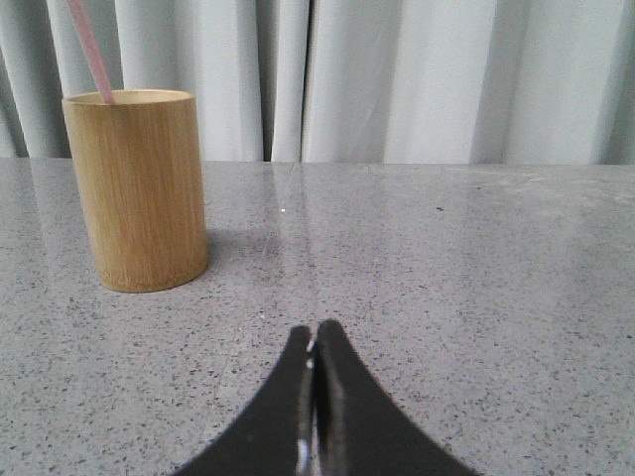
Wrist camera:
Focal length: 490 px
Query: Give the depth of point [185, 178] relative to the camera.
[1] 8.1 inches [2] 13.0 inches
Result: 2
Query: Need depth of point [405, 59] from the camera.
[1] 26.0 inches [2] 6.2 inches [3] 10.0 inches [4] 16.1 inches
Result: 1
Query: Quick one: point [46, 47] or point [445, 348], which is farther out from the camera?
[1] point [46, 47] [2] point [445, 348]
Result: 1
Query: Point [256, 28] is how far from the camera?
[1] 53.3 inches [2] 25.5 inches [3] 5.8 inches [4] 12.2 inches
Result: 2
Query: What's the range from the camera to point [352, 160]?
[1] 55.4 inches [2] 27.8 inches [3] 13.9 inches
Result: 2
Query: Can you tell how far point [389, 193] is from the camera?
[1] 40.4 inches [2] 11.7 inches [3] 21.8 inches [4] 74.9 inches
Result: 3
Query: Calculate the distance from point [256, 28] to point [445, 348].
[1] 12.6 inches [2] 20.3 inches [3] 7.8 inches [4] 4.9 inches
Result: 2
Query: Checking: how far is point [46, 47] from point [389, 193]?
[1] 20.1 inches [2] 28.7 inches
Result: 1
